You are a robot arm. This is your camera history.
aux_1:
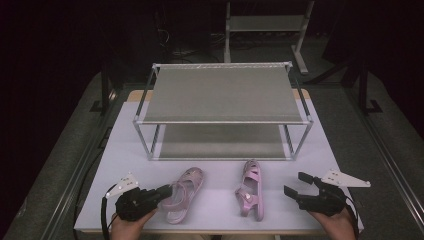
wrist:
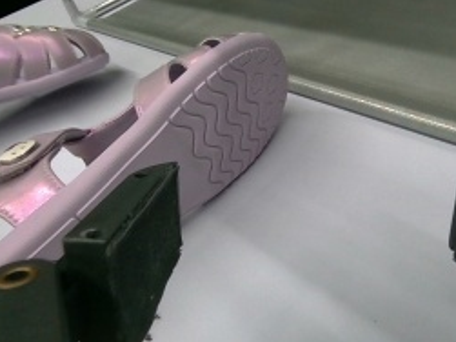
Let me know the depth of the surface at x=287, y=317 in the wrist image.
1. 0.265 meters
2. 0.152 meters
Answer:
2
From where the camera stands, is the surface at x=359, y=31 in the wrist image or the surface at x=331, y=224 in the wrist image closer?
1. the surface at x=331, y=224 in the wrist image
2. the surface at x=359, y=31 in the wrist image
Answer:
1
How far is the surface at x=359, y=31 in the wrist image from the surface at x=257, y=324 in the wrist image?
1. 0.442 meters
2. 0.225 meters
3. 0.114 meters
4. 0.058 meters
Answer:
2
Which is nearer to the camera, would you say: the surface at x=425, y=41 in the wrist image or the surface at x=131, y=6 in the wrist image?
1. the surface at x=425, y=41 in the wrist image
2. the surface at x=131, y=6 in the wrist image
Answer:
1
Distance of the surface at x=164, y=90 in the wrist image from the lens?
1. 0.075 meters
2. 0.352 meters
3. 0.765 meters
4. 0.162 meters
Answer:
4
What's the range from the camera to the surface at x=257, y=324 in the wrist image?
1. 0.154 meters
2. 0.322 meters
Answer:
1
